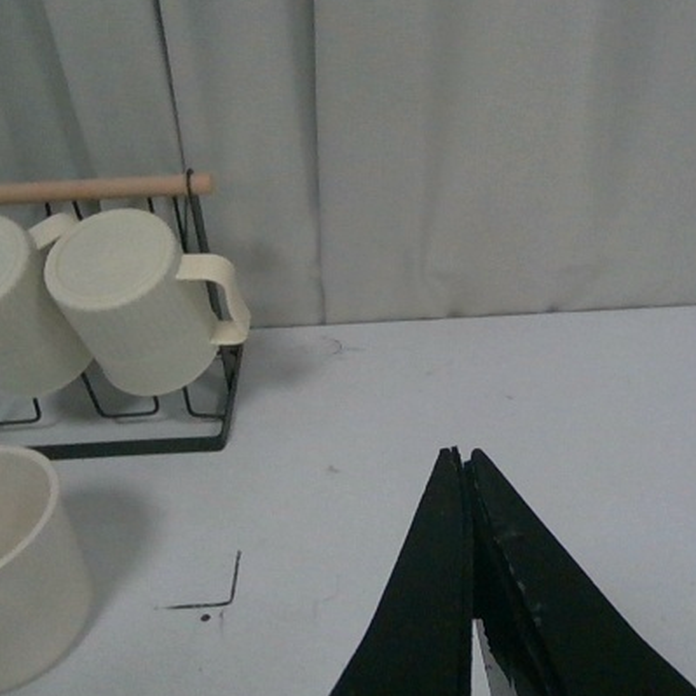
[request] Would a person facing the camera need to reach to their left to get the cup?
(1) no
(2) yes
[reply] (1)
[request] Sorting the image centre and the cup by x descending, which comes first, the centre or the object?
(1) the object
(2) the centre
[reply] (2)
